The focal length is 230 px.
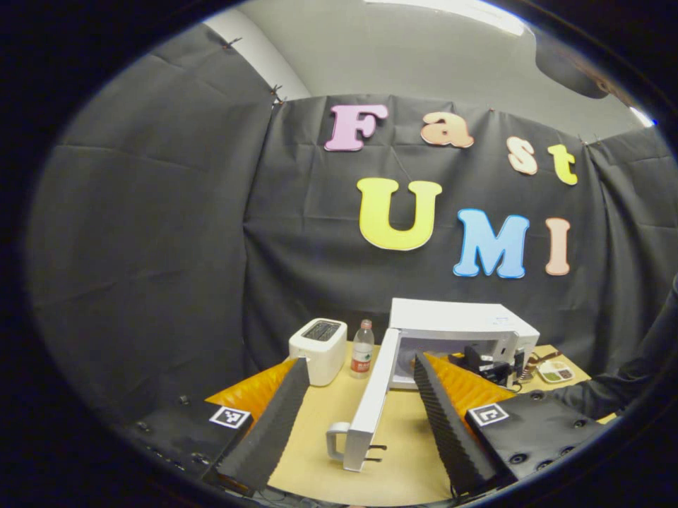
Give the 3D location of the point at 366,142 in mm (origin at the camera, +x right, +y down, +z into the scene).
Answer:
(117, -608, 953)

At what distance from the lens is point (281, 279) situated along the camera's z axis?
970 millimetres

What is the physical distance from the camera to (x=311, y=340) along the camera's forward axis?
595mm

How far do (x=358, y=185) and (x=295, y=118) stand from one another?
23.06 inches

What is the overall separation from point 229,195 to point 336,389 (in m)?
0.923

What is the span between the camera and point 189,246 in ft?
2.296

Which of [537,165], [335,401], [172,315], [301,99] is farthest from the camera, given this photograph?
[301,99]

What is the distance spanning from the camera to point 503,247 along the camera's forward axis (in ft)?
2.605

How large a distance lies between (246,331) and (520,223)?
4.678 feet

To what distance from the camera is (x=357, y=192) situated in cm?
93.4

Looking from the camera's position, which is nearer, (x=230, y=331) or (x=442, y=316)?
(x=442, y=316)

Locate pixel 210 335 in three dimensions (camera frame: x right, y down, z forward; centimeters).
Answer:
(-53.5, 37.1, 76.4)

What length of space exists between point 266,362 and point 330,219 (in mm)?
854

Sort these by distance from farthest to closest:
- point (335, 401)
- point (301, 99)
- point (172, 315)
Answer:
1. point (301, 99)
2. point (172, 315)
3. point (335, 401)

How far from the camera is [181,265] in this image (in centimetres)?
66.6

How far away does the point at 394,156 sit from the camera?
923 mm

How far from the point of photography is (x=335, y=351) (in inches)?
24.16

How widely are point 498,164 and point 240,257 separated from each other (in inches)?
51.51

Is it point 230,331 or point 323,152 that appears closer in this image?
point 230,331

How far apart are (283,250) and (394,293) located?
1.679ft

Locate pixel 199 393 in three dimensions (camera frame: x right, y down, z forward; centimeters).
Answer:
(-61.9, 65.8, 64.2)

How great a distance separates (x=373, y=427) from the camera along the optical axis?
19.7 cm

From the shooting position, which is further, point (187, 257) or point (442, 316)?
point (187, 257)
